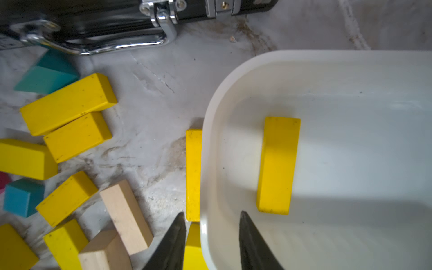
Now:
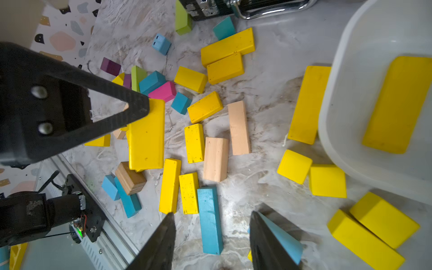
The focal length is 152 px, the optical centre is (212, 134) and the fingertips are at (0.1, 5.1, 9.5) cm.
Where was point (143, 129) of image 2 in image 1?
out of view
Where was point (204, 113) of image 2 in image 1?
[67, 211]
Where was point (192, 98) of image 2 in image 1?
[43, 183]
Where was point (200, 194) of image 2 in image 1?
out of view
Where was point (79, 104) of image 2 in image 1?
out of view
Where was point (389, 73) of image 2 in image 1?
[265, 133]
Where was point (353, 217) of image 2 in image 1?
out of view
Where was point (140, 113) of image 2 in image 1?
out of view
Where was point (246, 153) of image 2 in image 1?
[144, 248]
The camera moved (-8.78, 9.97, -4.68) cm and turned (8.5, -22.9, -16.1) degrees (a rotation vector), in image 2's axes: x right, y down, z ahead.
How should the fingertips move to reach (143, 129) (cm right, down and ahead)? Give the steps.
Match in image 1: out of view, so can't triangulate
Estimated depth: about 12.6 cm
Right of the camera = (x - centre x) * depth / focal length = (143 - 212) * 12.6 / 152 = -5.7 cm
Down from the camera = (y - centre y) * depth / focal length = (129 - 134) * 12.6 / 152 = -0.4 cm
Offset = (right, down, depth) - fingertips = (-5.7, -0.4, 12.6) - (0.1, 5.1, 9.5) = (-5.8, -5.5, 3.1) cm
Is that point where the fingertips would close? no
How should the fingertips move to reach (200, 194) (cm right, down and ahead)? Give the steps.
Match in image 1: out of view, so can't triangulate
Estimated depth: about 24.2 cm
Right of the camera: about -2.0 cm
Down from the camera: about 9.0 cm
Offset = (right, down, depth) - fingertips = (-2.0, 9.0, 24.2) - (0.1, 5.1, 9.5) = (-2.1, 3.9, 14.7) cm
Is that point where the fingertips would close? no
